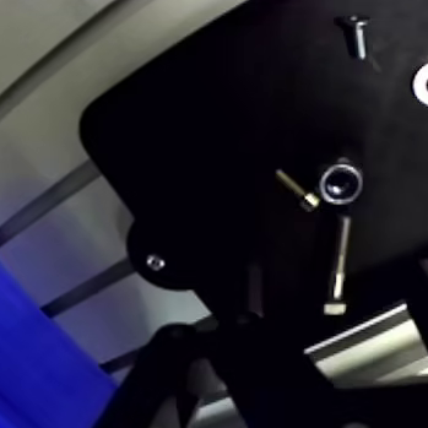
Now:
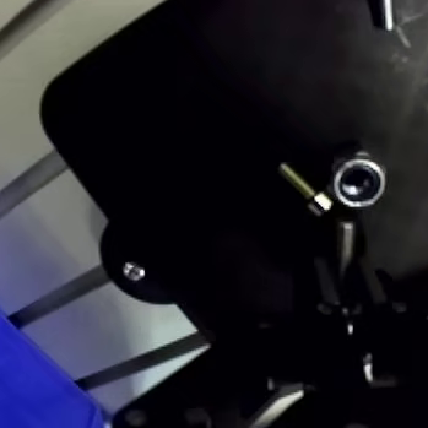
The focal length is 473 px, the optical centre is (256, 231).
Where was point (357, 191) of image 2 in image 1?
[340, 191]
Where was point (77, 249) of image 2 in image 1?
[106, 245]
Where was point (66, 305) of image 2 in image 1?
[95, 295]
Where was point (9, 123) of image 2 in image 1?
[48, 138]
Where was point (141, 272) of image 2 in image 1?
[161, 263]
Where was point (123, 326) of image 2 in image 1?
[145, 312]
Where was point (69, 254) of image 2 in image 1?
[98, 249]
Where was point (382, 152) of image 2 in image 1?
[359, 158]
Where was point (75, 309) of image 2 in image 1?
[102, 298]
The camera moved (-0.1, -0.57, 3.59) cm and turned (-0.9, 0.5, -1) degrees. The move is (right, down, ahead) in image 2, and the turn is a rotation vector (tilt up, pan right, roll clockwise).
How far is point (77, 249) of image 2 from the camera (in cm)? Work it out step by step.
Same point in image 1: (106, 245)
Lens distortion: too large to triangulate
Depth by eye ≈ 18.6 cm
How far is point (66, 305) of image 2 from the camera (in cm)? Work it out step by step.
Same point in image 1: (95, 295)
Lens distortion: too large to triangulate
Depth by eye ≈ 20.2 cm
